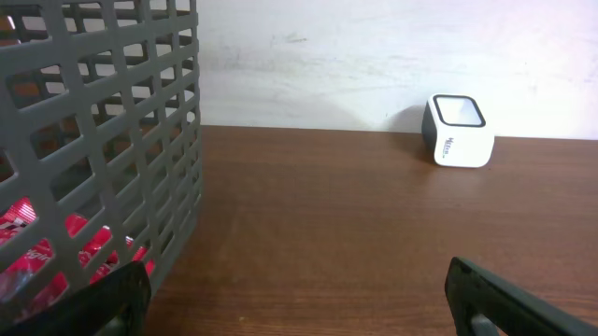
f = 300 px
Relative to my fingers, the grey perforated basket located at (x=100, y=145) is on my left.
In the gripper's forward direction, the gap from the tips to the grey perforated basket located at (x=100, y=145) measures 0.077 metres.
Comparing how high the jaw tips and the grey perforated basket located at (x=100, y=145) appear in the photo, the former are lower.
